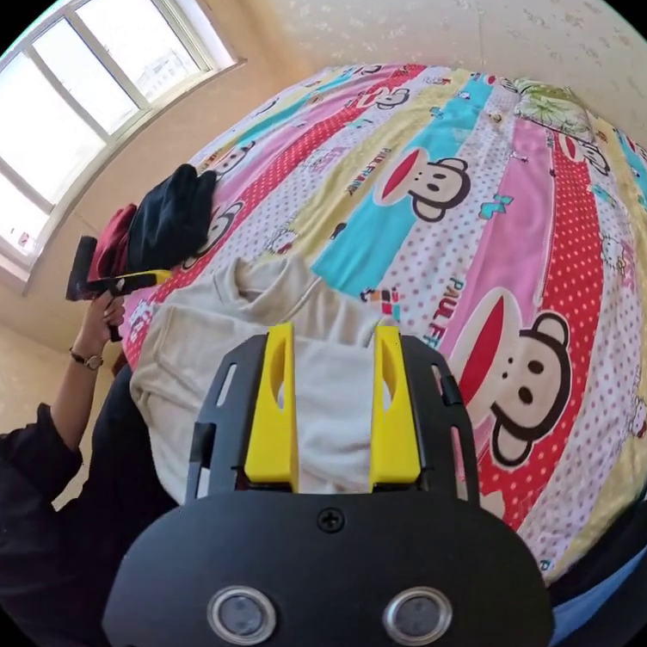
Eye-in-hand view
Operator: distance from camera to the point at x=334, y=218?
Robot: 427 millimetres
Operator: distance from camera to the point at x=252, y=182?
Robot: 574 millimetres
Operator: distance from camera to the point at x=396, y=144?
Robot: 464 millimetres
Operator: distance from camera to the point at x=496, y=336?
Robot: 263 millimetres
